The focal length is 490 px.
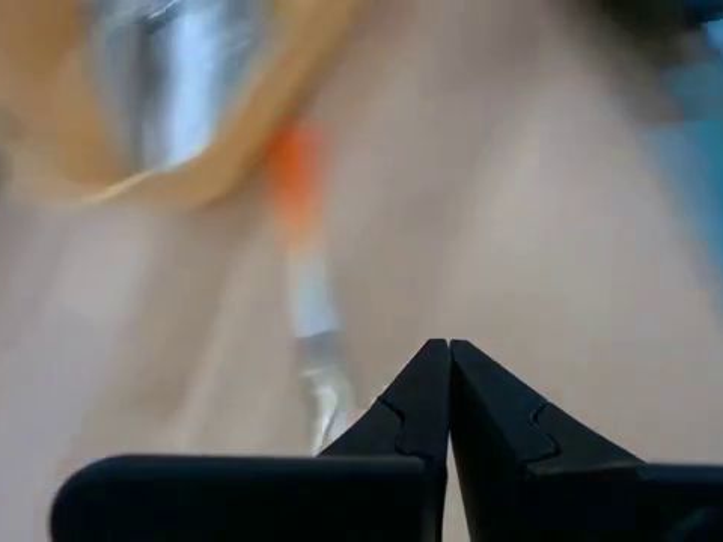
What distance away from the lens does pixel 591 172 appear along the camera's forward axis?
214 mm

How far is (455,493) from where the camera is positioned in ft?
0.70

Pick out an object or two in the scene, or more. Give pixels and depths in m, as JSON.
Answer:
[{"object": "orange-tipped utensil", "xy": [308, 271], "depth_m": 0.236}]

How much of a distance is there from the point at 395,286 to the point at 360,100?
0.303ft

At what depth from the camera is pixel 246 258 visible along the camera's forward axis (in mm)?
243

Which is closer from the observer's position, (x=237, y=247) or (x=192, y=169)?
(x=192, y=169)

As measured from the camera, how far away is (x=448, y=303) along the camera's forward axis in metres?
0.22

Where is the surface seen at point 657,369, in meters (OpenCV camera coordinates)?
(0.129, 0.043, 0.202)

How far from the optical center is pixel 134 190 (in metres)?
0.21

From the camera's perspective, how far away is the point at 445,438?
6.3cm

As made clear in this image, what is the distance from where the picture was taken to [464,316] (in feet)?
0.72

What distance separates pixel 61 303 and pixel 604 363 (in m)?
0.27

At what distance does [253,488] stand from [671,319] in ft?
0.72

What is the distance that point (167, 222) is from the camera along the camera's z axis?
0.25m

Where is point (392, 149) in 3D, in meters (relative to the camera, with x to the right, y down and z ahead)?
(0.015, -0.058, 0.233)

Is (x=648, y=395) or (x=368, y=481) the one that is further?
(x=648, y=395)

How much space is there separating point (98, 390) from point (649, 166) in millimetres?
285

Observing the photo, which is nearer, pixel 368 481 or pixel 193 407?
pixel 368 481
